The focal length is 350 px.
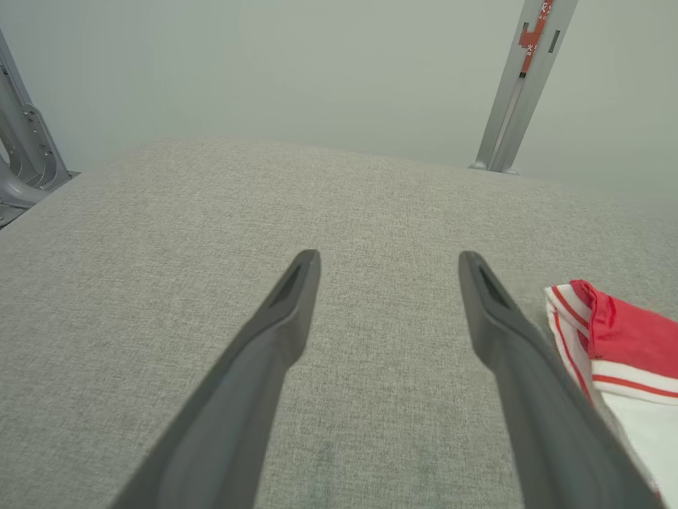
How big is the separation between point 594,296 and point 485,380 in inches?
3.37

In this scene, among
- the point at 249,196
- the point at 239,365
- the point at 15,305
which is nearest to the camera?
the point at 239,365

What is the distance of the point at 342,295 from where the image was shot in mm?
241

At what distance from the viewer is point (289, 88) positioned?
673 mm

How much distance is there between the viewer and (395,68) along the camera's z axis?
612 millimetres

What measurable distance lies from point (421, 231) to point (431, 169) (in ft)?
0.476

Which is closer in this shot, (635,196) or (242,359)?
(242,359)

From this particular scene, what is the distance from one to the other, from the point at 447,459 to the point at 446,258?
145 mm

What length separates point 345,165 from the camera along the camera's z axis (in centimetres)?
38.9

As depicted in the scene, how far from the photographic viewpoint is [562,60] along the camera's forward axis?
0.541m

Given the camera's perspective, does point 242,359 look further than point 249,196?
No

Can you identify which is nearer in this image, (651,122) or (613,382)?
(613,382)

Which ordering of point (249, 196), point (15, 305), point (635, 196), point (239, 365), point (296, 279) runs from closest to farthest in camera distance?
point (239, 365), point (296, 279), point (15, 305), point (249, 196), point (635, 196)

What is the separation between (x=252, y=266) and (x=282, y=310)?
0.183m

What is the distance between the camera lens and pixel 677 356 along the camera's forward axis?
0.182 m

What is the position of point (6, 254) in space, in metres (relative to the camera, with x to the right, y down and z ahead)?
(-0.253, 0.000, 0.279)

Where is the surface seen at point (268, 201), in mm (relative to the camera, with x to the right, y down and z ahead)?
(-64, -48, 320)

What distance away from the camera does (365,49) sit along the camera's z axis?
60.1cm

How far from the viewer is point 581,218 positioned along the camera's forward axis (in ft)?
1.066

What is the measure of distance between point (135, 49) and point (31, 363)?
2.256ft

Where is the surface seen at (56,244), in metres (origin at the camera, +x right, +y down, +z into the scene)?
(-0.217, -0.008, 0.282)

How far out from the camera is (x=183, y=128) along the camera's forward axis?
769 mm

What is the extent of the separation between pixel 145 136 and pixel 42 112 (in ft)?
0.777
